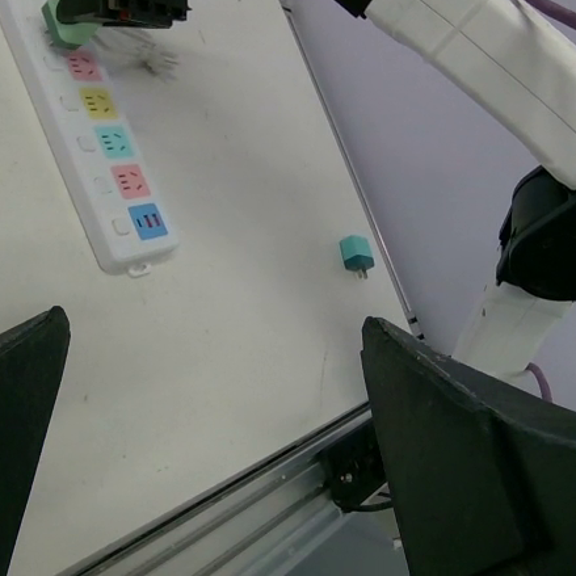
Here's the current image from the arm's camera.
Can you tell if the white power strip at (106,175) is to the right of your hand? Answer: No
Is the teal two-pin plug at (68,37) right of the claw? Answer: No
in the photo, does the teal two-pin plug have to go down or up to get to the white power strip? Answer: Down
